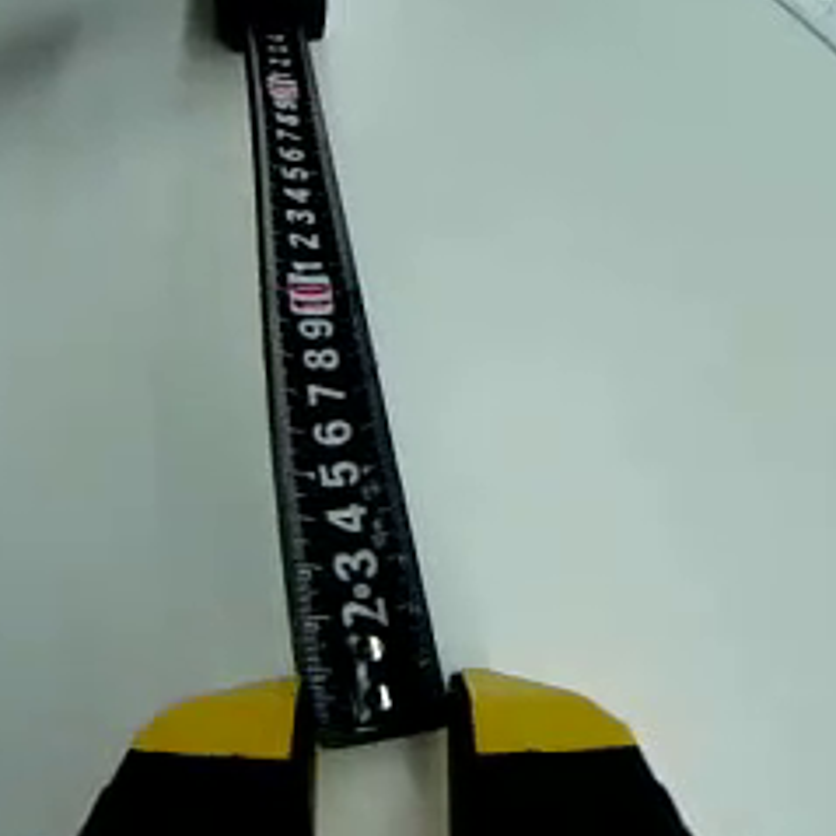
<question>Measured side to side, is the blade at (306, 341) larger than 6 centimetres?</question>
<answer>No.</answer>
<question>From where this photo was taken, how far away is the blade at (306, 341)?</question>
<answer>6.6 inches.</answer>
